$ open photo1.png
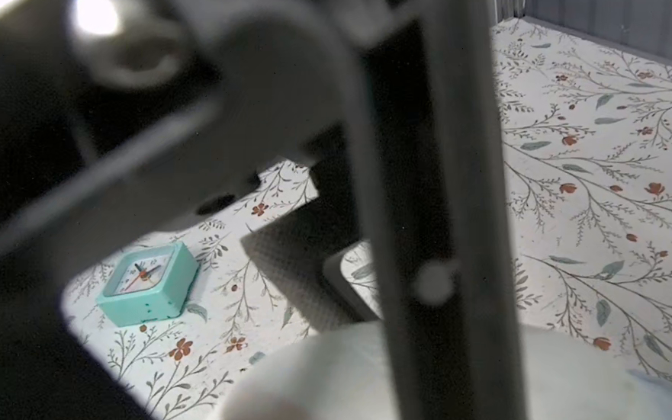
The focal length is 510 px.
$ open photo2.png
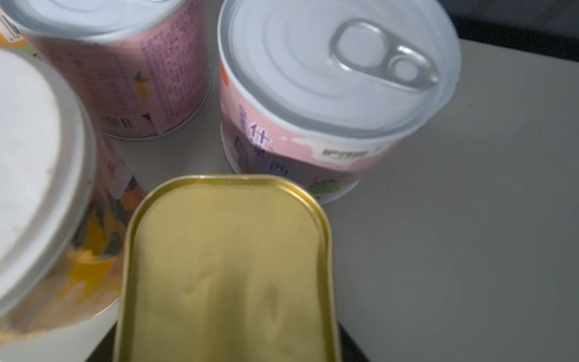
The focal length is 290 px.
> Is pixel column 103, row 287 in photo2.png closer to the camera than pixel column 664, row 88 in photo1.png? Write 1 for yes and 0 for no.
1
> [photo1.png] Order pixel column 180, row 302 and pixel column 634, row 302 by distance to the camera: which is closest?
pixel column 634, row 302
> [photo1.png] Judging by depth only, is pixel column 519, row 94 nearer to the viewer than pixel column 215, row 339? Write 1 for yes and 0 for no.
0
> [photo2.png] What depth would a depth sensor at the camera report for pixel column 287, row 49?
approx. 88 mm
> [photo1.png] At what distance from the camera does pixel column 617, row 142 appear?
approx. 466 mm
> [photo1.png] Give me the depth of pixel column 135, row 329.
approx. 468 mm
